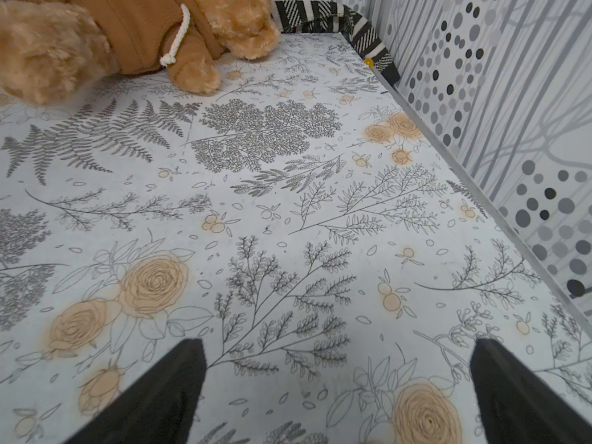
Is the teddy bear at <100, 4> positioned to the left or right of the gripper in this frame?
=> Left
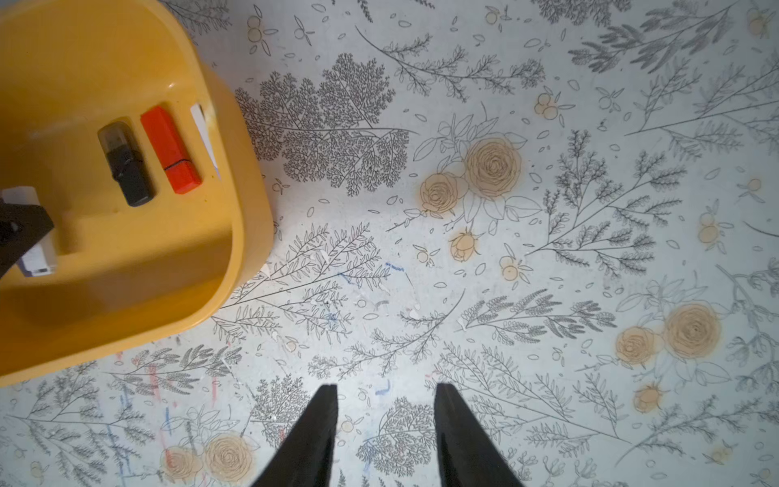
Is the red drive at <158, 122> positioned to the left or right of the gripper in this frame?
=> Left
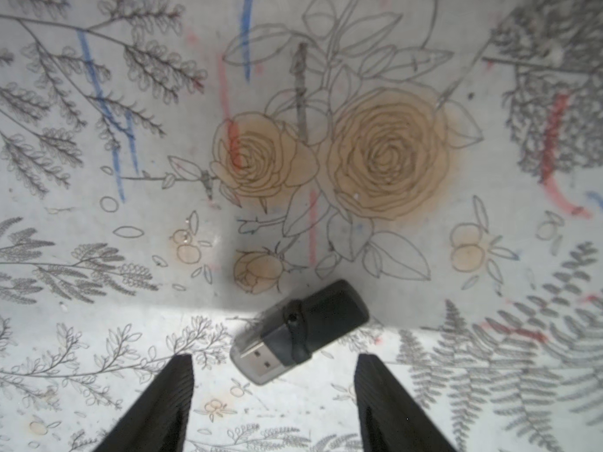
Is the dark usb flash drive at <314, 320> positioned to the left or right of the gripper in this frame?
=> Right
